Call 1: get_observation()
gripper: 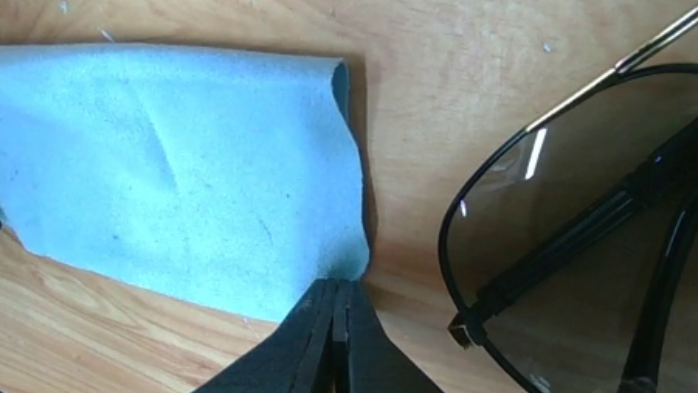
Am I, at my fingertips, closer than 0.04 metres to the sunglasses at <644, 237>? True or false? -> false
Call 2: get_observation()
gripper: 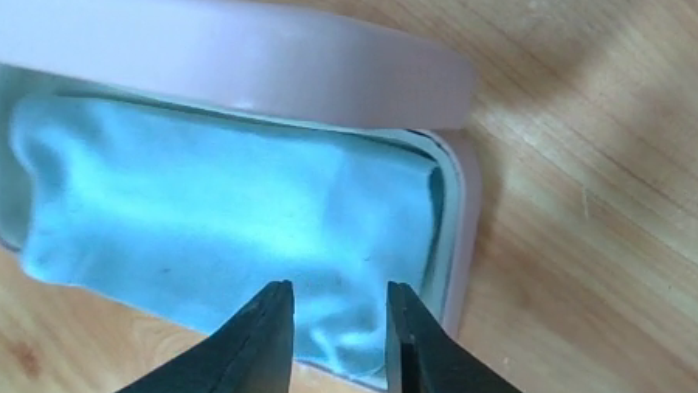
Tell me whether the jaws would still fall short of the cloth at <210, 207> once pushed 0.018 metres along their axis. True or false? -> true
